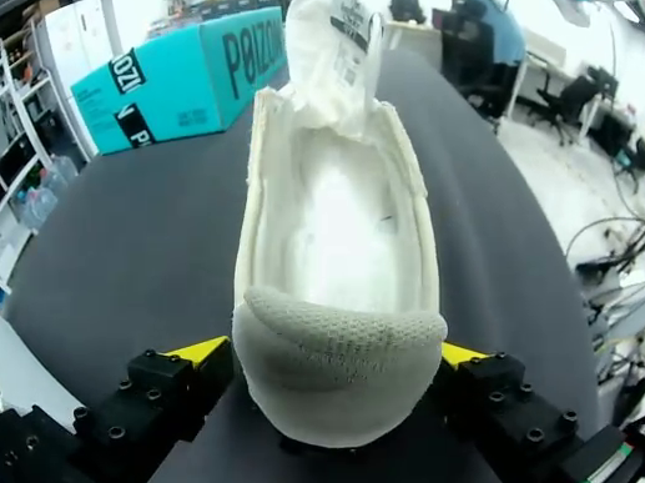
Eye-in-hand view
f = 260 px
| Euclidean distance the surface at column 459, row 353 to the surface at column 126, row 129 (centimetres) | 47.5 |
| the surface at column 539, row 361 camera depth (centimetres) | 12.5 |
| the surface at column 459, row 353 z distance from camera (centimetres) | 8.0 |
